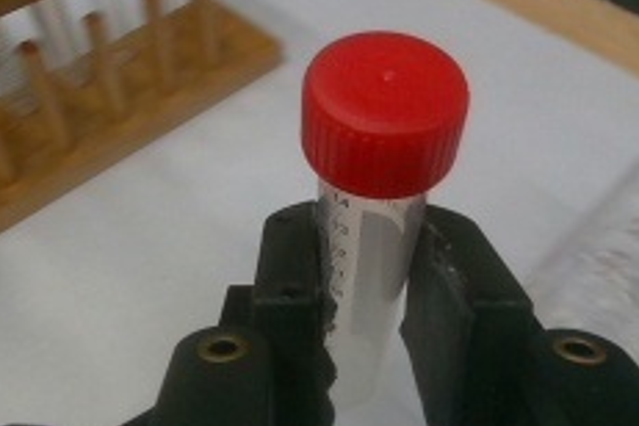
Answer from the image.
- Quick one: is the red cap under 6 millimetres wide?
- No
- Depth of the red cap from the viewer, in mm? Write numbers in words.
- Sixty millimetres
